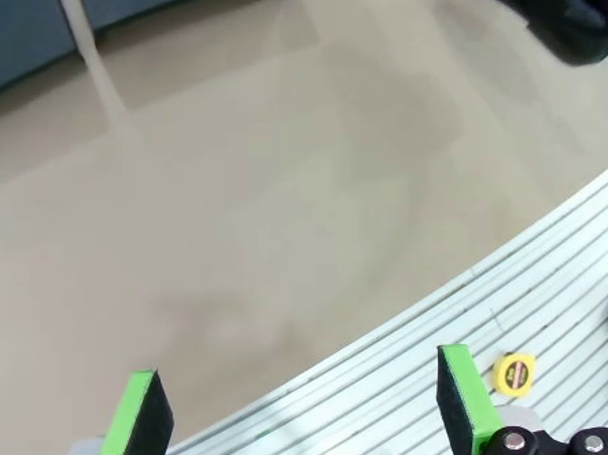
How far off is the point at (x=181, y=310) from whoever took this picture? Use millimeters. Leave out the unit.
447
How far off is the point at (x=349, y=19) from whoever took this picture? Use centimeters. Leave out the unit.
52.2
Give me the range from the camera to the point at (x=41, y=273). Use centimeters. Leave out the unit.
42.8
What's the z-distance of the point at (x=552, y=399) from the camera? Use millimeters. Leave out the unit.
650
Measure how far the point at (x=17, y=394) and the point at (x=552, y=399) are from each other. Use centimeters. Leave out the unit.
69.5
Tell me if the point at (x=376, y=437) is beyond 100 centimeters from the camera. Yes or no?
no
